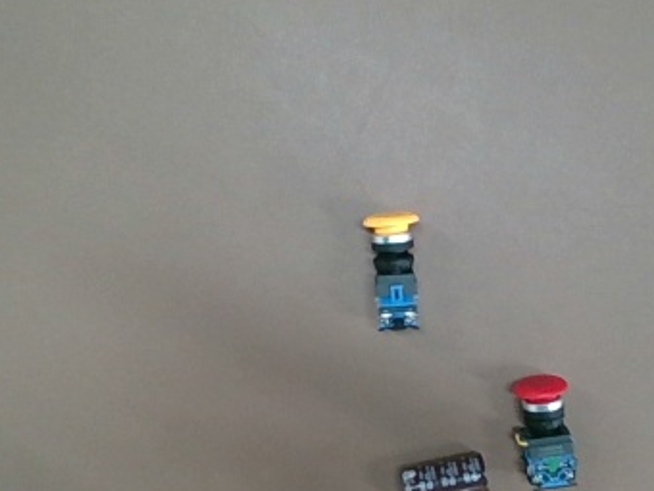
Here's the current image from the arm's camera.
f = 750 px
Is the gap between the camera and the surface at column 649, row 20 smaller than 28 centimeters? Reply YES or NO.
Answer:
NO
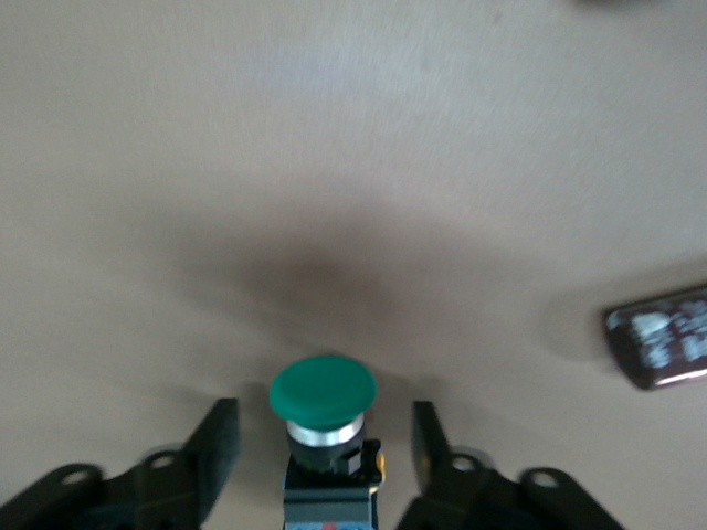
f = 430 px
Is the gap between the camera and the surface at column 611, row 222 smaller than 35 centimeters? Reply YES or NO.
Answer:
YES
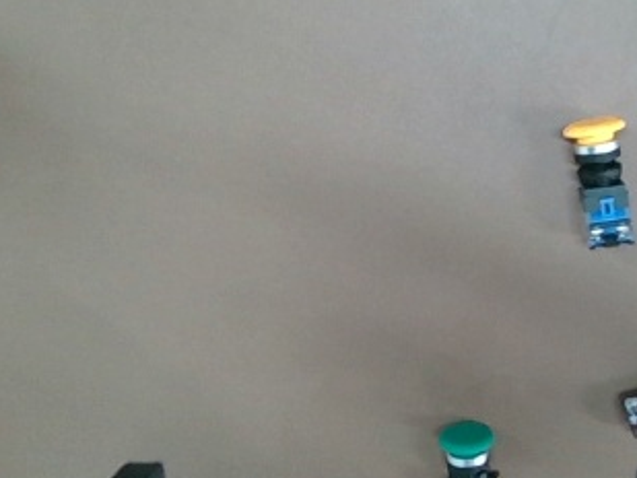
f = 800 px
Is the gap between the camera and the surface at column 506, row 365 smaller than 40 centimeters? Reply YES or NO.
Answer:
NO
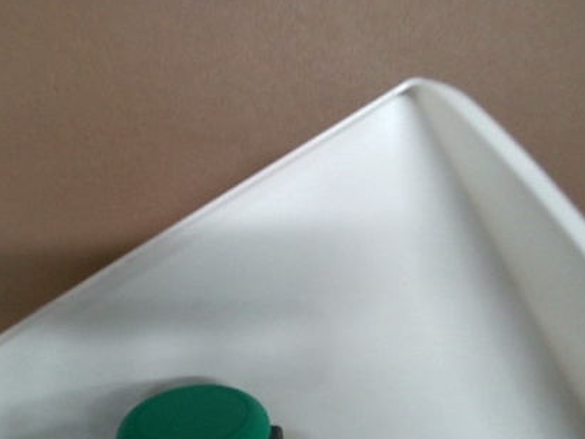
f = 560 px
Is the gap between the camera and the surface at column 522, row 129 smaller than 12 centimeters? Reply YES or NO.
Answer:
NO
